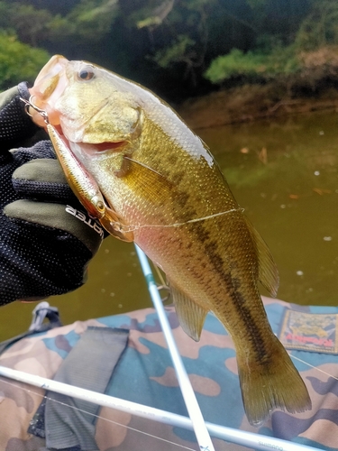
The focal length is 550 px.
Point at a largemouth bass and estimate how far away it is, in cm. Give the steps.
Location: (174, 216)
Edges: (60, 56), (306, 408)
Size in pixels = √((306 - 60)² + (408 - 56)²) = 429 px
Physical size ≈ 30.0 cm
Distance from the camera = focal length × physical size / size in pixels = 550 × 30.0 / 429 = 38.5 cm
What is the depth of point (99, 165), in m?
0.372
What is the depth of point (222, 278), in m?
0.396
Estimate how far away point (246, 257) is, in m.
0.401
